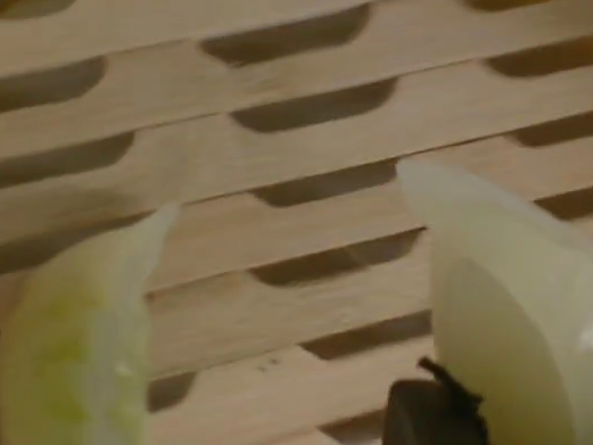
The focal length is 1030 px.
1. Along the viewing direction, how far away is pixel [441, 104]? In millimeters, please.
193 mm
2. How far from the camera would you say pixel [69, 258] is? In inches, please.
6.2 in
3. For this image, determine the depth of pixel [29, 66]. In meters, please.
0.168 m
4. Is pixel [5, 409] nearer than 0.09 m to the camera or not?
nope
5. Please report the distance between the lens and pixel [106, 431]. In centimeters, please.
15.3 cm
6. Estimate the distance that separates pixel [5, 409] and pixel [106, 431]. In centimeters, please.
1.8 cm
